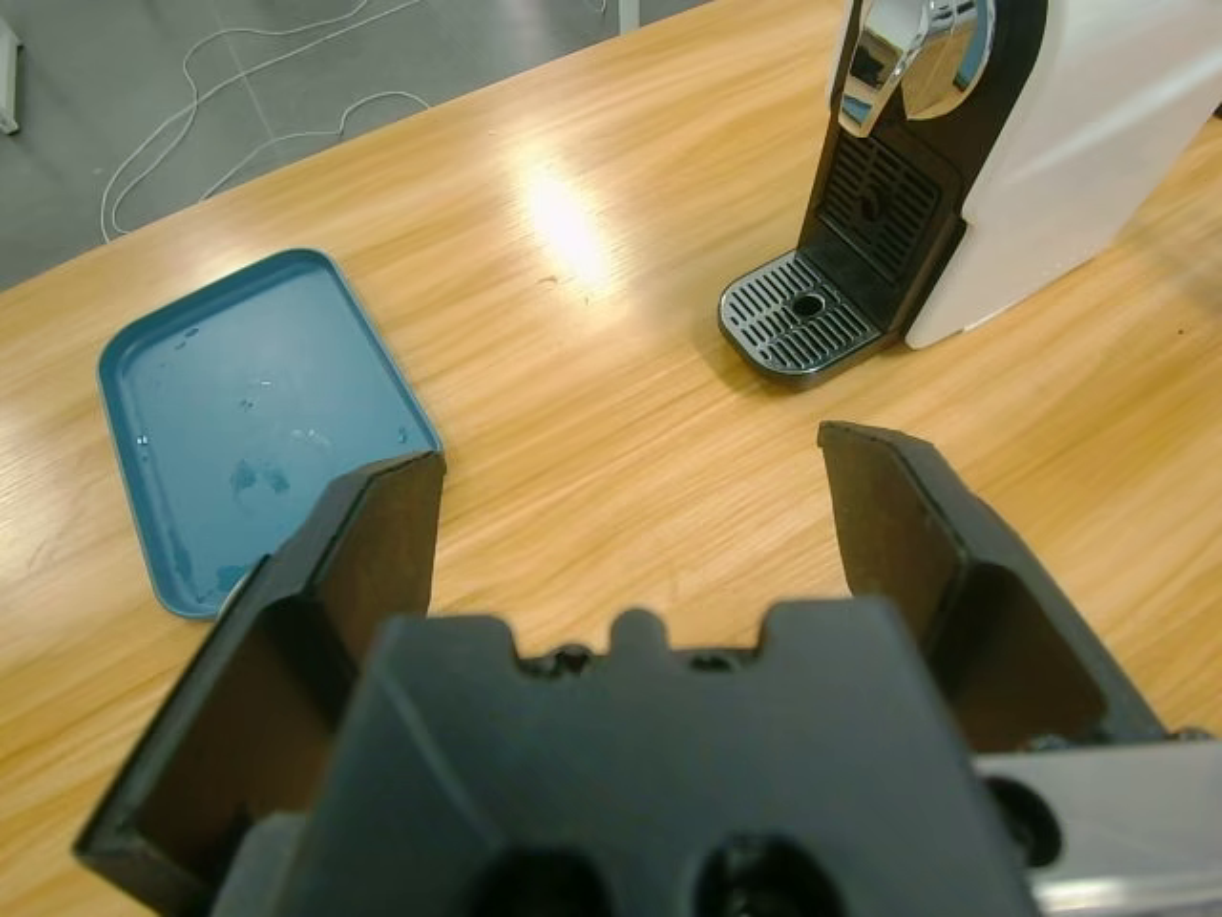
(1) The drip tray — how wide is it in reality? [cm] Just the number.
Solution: 8.4
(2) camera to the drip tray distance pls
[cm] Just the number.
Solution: 34.7
